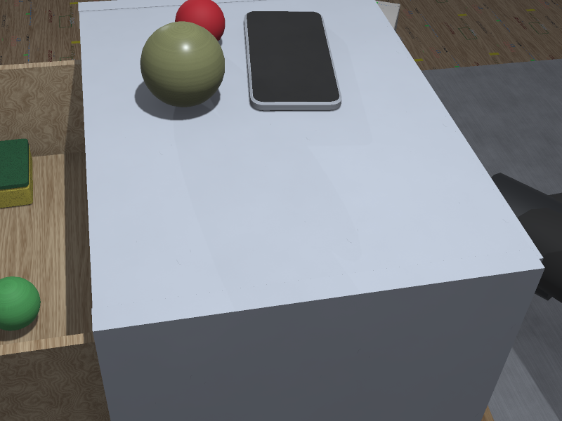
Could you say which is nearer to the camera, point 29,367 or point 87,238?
point 29,367

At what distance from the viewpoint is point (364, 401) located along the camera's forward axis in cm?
53.0

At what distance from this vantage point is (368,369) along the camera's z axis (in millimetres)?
504

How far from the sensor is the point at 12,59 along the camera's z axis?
2.551 metres

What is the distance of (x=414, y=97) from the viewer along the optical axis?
0.606 m

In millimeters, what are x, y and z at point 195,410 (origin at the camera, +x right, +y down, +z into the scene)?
(-57, 133, 492)

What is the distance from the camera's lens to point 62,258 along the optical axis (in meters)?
0.657

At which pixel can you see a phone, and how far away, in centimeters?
(290, 62), 62.1 centimeters

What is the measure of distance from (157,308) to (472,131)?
2.620ft

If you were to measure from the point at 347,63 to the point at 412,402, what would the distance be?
0.939 ft

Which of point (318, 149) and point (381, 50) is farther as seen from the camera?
point (381, 50)

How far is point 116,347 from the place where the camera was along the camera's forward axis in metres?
0.431

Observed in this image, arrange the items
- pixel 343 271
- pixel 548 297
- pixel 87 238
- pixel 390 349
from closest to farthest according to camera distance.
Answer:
1. pixel 343 271
2. pixel 390 349
3. pixel 87 238
4. pixel 548 297

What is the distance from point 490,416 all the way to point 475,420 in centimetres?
18.4

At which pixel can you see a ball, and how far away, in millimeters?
(183,64), 535 millimeters

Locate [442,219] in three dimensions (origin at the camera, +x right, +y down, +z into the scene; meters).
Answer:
(0.108, 0.006, 0.498)

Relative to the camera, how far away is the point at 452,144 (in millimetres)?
561

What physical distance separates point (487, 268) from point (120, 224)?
235mm

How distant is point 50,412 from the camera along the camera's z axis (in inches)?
19.88
